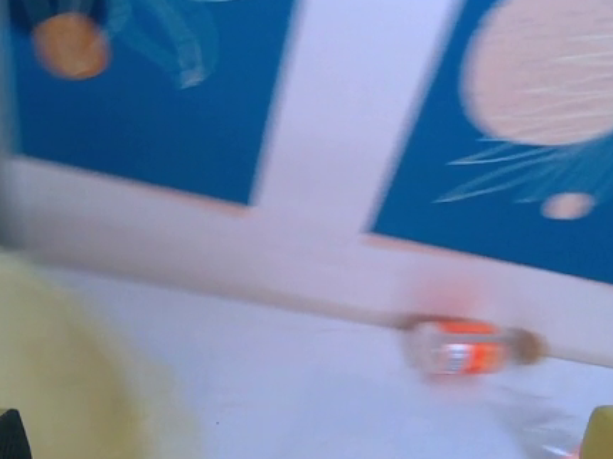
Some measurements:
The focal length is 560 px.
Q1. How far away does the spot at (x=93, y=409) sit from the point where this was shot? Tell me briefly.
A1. It's roughly 26.3 cm from the lens.

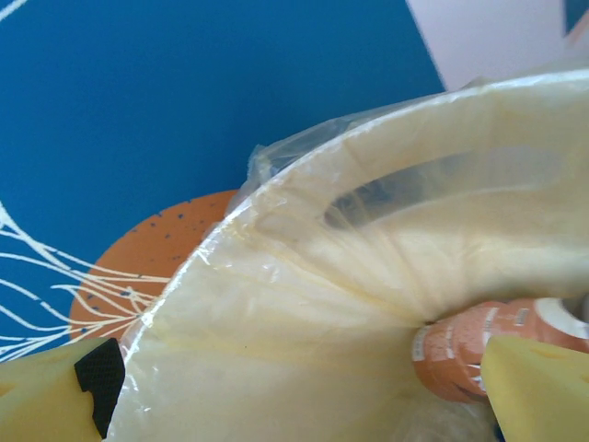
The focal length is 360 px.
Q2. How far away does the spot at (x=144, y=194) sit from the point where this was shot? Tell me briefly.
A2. It's roughly 15.1 cm from the lens.

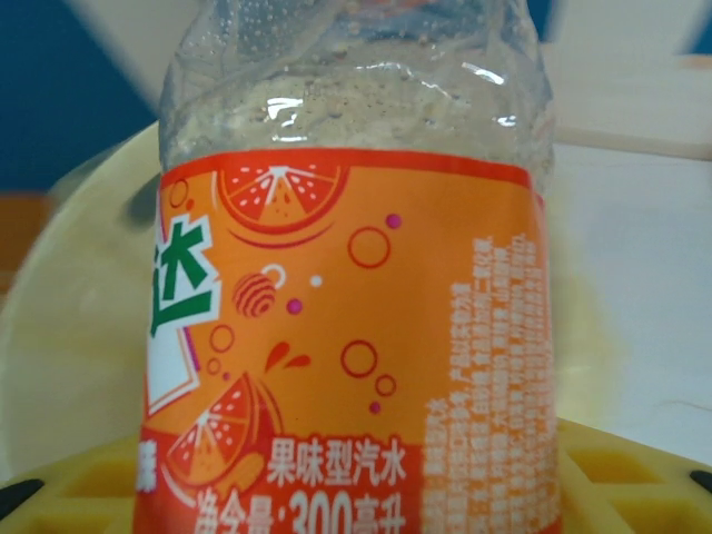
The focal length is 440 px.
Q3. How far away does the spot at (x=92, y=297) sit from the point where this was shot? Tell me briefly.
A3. It's roughly 28.0 cm from the lens.

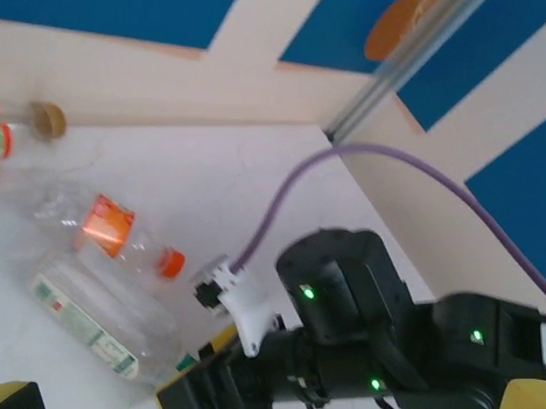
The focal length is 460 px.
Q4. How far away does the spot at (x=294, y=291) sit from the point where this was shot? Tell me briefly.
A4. It's roughly 29.4 cm from the lens.

